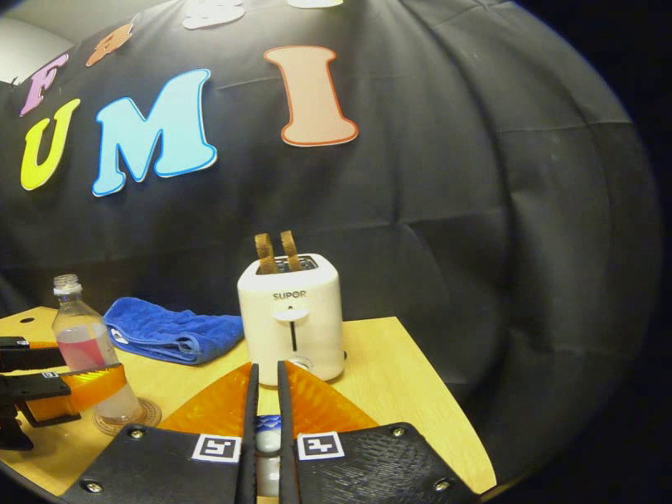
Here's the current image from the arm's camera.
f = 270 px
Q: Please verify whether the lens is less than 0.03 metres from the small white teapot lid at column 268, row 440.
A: Nope.
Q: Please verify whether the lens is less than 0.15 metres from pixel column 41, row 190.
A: Nope.
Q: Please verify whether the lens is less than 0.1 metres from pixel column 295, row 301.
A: Nope.
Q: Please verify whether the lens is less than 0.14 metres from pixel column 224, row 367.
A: Nope.
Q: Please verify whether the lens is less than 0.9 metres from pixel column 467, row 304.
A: Yep.
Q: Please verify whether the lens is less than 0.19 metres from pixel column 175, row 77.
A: Nope.
